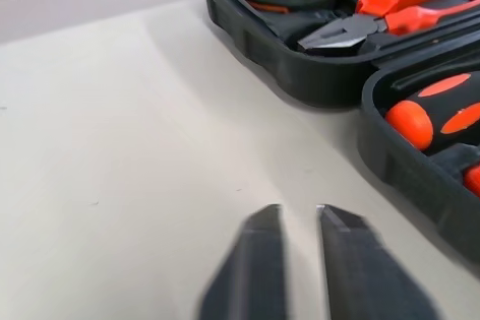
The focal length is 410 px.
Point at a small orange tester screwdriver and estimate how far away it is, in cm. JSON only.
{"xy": [433, 116], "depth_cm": 15.9}
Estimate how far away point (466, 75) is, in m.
0.17
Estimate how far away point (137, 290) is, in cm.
12.8
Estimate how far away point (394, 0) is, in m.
0.22
